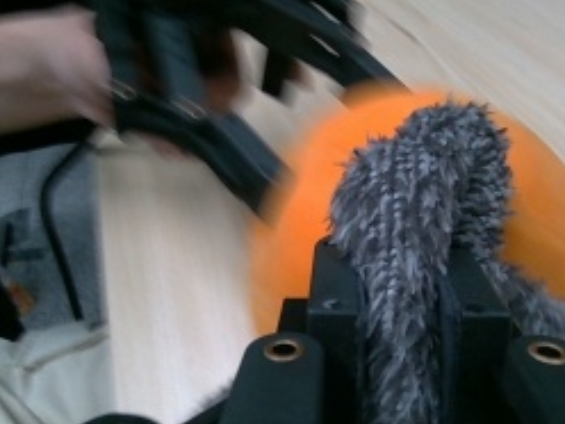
**Find the depth of the surface at (199,286).**
26.1 cm

**Let me know whether the surface at (340,217) is farther from the camera than 7 cm.**
yes

**Distance, the surface at (226,413) to the surface at (500,135)?**
8.9 cm

